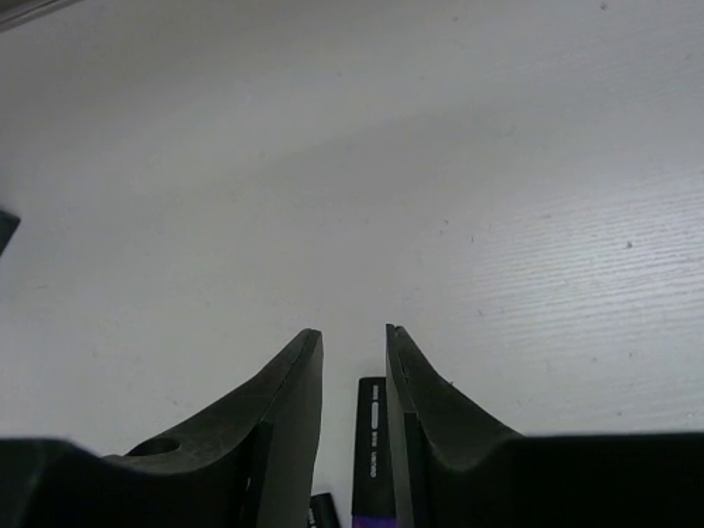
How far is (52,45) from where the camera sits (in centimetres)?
51.1

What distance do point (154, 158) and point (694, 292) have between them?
37.0 centimetres

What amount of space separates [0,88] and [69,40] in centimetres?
8.2

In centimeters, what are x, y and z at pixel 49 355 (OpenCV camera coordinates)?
(-21.9, 6.7, 41.0)

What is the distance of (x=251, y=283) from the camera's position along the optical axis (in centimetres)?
36.5

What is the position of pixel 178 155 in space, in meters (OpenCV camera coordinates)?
(-0.129, -0.081, 0.420)

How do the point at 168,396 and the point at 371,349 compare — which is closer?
the point at 371,349

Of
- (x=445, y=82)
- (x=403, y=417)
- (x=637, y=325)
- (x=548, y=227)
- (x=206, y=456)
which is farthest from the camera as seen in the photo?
(x=445, y=82)

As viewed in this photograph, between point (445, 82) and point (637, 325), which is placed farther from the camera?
point (445, 82)

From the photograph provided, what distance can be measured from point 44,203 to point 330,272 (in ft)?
0.871

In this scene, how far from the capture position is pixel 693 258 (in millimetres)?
276

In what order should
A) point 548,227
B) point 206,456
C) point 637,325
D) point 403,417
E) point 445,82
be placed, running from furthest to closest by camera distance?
point 445,82 > point 548,227 > point 637,325 > point 403,417 > point 206,456

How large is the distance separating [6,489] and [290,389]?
6.9 centimetres

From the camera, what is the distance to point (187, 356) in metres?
0.367

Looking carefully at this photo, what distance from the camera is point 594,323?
0.284m

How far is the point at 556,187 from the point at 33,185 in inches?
16.21

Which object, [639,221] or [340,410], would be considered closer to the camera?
[639,221]

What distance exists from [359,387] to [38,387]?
250mm

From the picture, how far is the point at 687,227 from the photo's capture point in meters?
0.281

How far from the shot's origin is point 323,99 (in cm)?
38.6

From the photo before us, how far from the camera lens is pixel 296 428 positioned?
10.7 cm

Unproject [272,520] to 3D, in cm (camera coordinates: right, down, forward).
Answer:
(-1.2, 3.9, 8.4)

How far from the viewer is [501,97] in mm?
339
